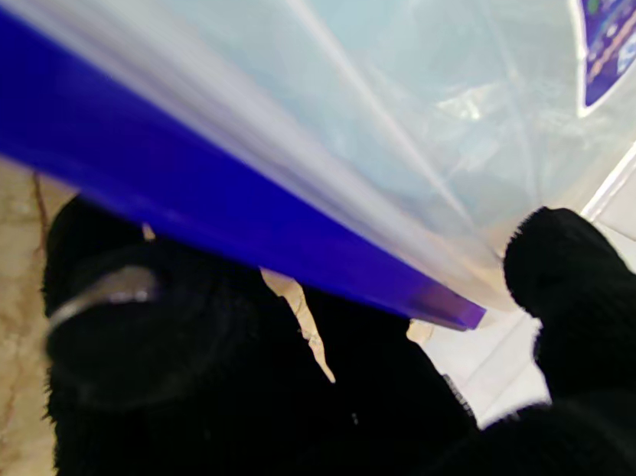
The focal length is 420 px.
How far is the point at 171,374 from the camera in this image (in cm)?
5.9

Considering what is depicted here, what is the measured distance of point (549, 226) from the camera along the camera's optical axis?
9.2cm

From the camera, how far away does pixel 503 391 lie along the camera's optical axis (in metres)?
0.36

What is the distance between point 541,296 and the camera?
8.4 cm

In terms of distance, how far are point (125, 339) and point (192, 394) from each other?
0.040 feet

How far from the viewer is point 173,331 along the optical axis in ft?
0.20

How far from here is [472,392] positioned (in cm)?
36.8

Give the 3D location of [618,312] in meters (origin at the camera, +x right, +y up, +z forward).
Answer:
(0.049, -0.012, 0.067)

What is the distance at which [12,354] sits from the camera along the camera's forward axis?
131 millimetres

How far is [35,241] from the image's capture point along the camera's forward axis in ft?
0.38

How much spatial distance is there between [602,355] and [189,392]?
64 millimetres

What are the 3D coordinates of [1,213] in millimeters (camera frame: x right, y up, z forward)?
(-80, 6, 105)

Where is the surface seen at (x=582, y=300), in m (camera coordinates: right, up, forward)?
(0.046, -0.011, 0.072)

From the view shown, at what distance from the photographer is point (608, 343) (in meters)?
0.07
